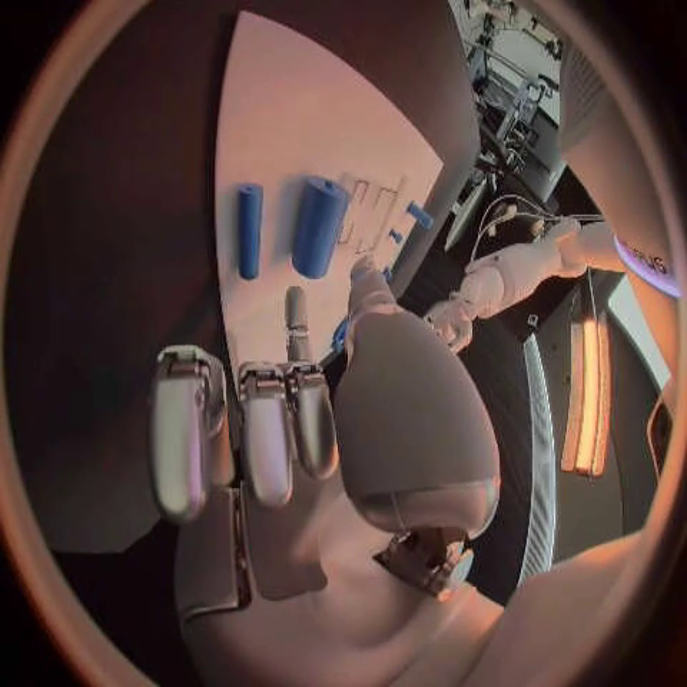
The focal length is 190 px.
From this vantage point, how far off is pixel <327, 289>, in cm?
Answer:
I'd estimate 24.6 cm.
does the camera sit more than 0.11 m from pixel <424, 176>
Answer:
Yes.
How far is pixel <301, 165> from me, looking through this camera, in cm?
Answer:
I'd estimate 10.9 cm.
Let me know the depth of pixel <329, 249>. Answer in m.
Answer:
0.142 m, roughly.
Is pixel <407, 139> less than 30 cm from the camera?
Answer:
Yes.
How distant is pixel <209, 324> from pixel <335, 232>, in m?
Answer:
About 0.115 m apart.
